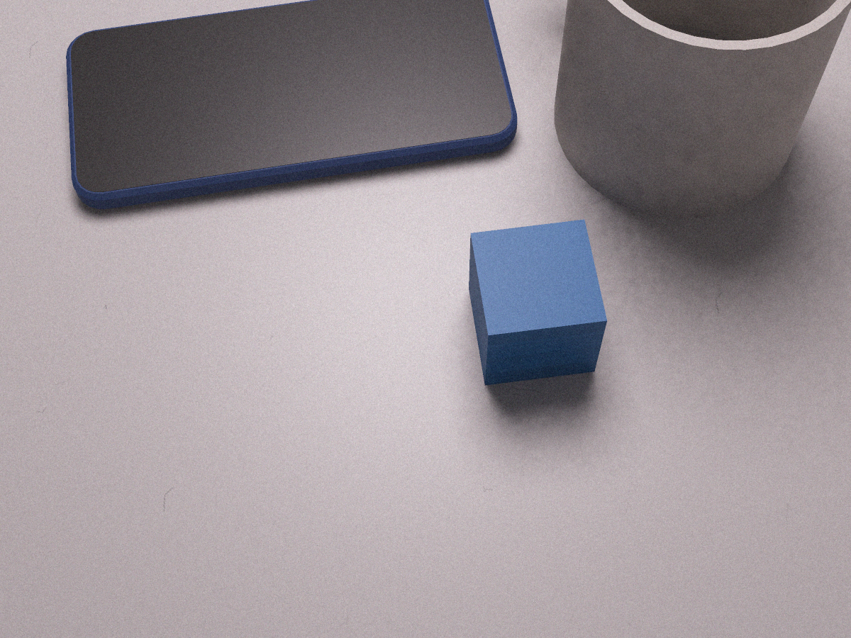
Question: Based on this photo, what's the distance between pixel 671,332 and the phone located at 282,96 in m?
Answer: 0.145

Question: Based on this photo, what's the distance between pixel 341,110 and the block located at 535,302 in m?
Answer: 0.104

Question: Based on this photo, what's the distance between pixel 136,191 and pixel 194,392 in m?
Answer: 0.069

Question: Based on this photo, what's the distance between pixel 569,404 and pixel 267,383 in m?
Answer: 0.088

